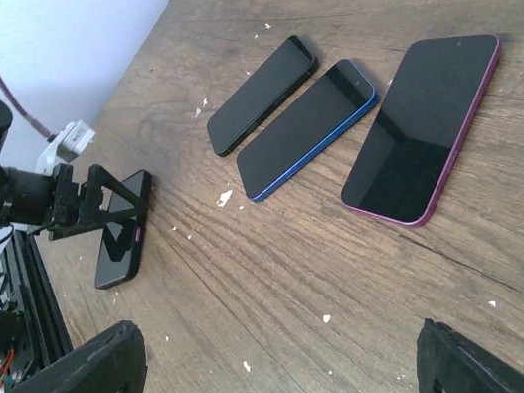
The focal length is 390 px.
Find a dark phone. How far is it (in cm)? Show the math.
Position in the image: (395, 181)
Edges: (380, 216), (462, 37)
Size in pixels = sqrt((462 - 380)^2 + (216 - 37)^2) = 197 px
True size ≈ 14.6 cm
Depth = focal length * true size / size in pixels = 390 * 14.6 / 197 = 28.9 cm
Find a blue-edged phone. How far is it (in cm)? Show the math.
Position in the image: (342, 96)
Edges: (243, 183), (364, 77)
Size in pixels = sqrt((364 - 243)^2 + (183 - 77)^2) = 161 px
True size ≈ 14.5 cm
Depth = focal length * true size / size in pixels = 390 * 14.5 / 161 = 35.1 cm
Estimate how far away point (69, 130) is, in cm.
48.3
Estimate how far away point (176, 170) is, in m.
0.480
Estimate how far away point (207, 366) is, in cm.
32.2
